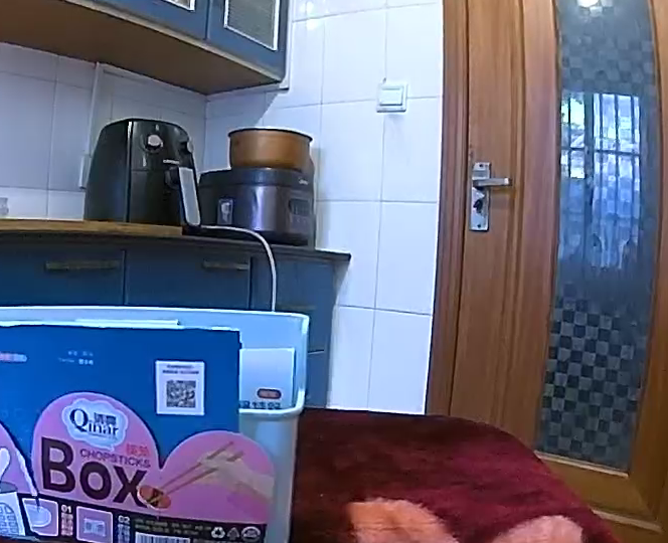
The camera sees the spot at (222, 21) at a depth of 5.1 feet.
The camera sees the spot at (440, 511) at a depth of 1.1 feet.
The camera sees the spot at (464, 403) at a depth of 5.1 feet.
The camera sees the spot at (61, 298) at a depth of 3.1 feet.
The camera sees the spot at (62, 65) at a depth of 4.8 feet.
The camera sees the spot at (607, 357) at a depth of 4.6 feet.
